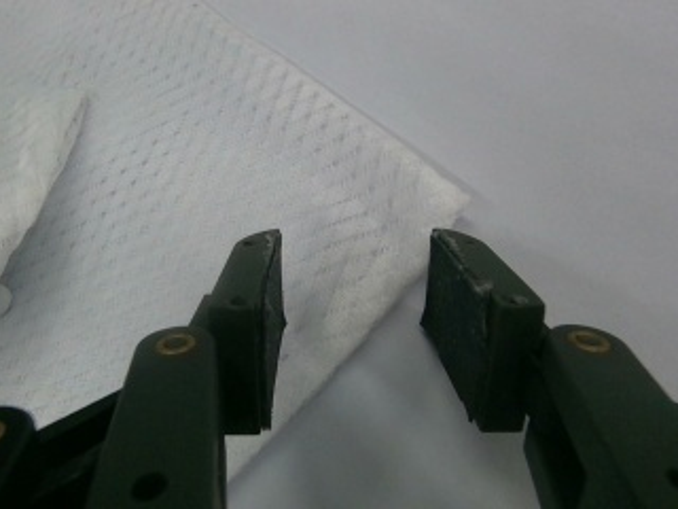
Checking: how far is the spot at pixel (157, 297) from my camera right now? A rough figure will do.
129 millimetres
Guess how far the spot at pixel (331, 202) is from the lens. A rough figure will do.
127 millimetres
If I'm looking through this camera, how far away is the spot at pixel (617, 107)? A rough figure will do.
120 millimetres
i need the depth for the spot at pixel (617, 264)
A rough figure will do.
107 millimetres
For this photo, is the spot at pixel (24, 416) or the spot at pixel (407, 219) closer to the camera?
The spot at pixel (24, 416)
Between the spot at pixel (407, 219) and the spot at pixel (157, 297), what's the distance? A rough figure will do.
73 millimetres
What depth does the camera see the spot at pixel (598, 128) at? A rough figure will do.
119 millimetres
